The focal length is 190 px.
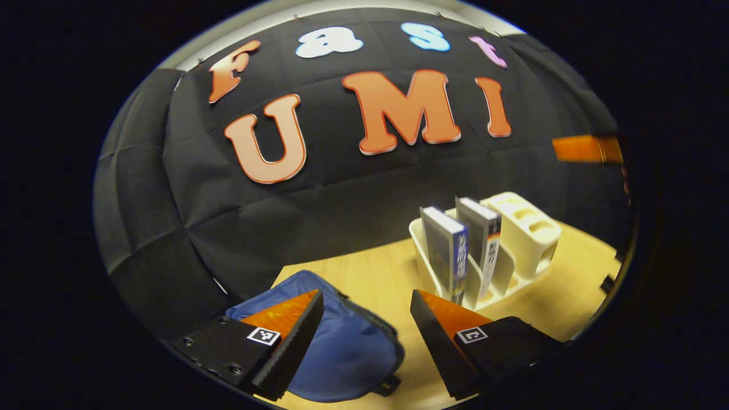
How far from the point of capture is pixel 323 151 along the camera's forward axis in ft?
1.77

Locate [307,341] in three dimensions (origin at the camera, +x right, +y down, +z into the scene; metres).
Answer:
(-0.036, 0.098, 0.083)

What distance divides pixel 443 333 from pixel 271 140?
2.140 ft

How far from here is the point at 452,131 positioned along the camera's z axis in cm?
52.9

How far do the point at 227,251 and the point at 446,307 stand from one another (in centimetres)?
83.1

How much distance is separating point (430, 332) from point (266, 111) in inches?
27.05

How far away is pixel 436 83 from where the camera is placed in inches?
17.63

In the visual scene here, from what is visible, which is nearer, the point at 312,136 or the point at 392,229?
the point at 312,136

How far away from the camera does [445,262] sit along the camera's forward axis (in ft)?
1.00

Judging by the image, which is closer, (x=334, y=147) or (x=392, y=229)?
(x=334, y=147)

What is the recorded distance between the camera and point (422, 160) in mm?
578

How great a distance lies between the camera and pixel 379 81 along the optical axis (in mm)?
441

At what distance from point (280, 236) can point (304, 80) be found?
663mm

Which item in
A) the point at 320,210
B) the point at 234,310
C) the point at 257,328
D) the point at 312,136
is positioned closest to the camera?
the point at 257,328

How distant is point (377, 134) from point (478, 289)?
535mm

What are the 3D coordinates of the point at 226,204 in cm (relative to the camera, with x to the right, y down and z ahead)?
(-53.5, -1.4, 57.1)

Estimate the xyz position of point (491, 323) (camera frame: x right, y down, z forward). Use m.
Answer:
(0.076, 0.077, 0.066)

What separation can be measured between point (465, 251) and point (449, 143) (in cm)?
46.4

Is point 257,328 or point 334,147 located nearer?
point 257,328

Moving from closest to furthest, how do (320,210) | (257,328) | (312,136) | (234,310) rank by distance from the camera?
(257,328) → (234,310) → (312,136) → (320,210)

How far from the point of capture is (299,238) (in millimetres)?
688

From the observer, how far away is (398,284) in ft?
1.57

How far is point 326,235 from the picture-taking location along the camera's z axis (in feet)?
2.26
